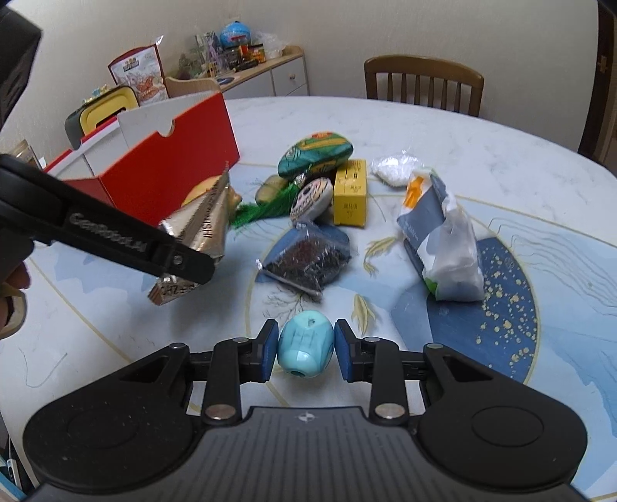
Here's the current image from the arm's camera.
Looking at pixel column 377, row 458 and pixel column 349, row 345, the camera sits closer to pixel column 377, row 458.
Looking at pixel column 429, row 263 and pixel column 376, row 392, the camera sits closer to pixel column 376, row 392.
Looking at pixel column 211, row 335 and pixel column 402, row 497, the camera sits closer to pixel column 402, row 497.
The scene depth at pixel column 105, row 184 is 21 centimetres.
A straight line from pixel column 402, row 497 to pixel column 376, row 392 would be 3 centimetres long.
The real-world distance between pixel column 349, row 345 and pixel column 105, row 184 is approximately 25 centimetres.
The 3D distance between pixel column 377, row 458 and pixel column 211, row 335 comes to 20 centimetres.
